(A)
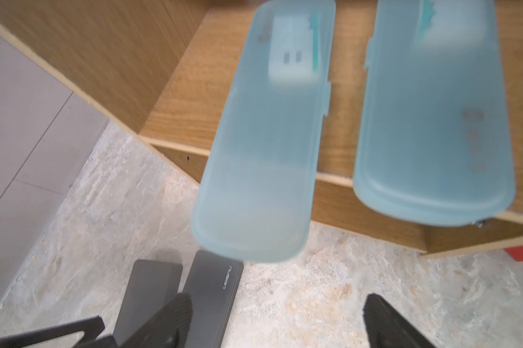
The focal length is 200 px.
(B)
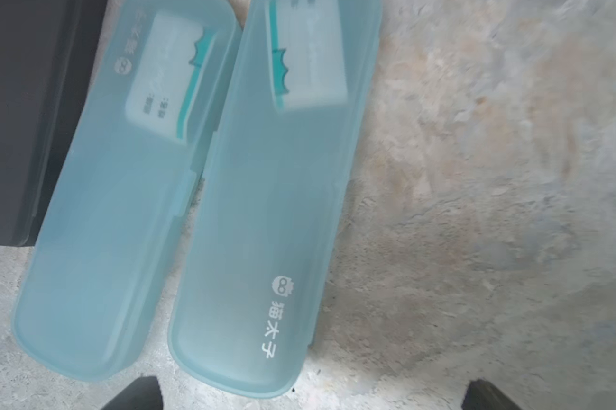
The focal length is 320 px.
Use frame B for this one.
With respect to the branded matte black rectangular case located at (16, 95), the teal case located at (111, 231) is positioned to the right in the frame.
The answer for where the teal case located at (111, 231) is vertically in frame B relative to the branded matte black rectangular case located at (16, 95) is down.
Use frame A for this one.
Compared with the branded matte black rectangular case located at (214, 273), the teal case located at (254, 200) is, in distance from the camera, closer.
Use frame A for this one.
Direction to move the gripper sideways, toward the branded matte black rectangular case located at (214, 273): left.
